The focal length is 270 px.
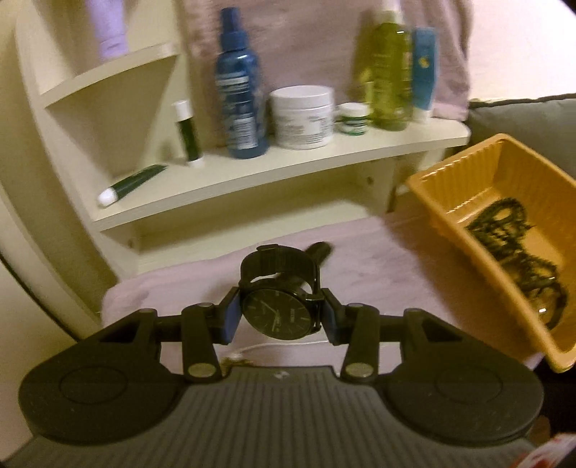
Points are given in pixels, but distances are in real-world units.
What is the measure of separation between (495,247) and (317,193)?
0.803 ft

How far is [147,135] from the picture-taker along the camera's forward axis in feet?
0.860

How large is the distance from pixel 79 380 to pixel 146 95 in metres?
0.277

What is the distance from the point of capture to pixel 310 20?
0.731 ft

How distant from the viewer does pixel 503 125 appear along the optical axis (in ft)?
0.963

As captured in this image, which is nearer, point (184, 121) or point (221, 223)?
point (184, 121)

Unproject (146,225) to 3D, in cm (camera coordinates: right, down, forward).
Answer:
(-18.2, -0.4, 33.2)

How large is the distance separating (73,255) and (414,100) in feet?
1.753

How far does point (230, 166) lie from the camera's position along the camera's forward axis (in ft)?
0.822

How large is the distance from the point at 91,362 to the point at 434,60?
1.309 ft

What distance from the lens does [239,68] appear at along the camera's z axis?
202mm

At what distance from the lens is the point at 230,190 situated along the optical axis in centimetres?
23.6

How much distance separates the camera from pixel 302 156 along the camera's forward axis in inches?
9.85

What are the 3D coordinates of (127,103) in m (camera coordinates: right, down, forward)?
(-0.165, -0.133, 0.232)

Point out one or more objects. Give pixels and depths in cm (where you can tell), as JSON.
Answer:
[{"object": "orange tray", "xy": [450, 179], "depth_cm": 28.4}, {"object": "cream shelf", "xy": [288, 169], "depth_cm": 24.1}, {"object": "blue bottle", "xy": [239, 90], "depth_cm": 21.4}, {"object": "black watch", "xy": [279, 309]}]

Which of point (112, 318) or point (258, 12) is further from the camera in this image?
point (112, 318)

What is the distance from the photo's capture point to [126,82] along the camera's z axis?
0.218 meters

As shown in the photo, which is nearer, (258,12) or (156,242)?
(258,12)
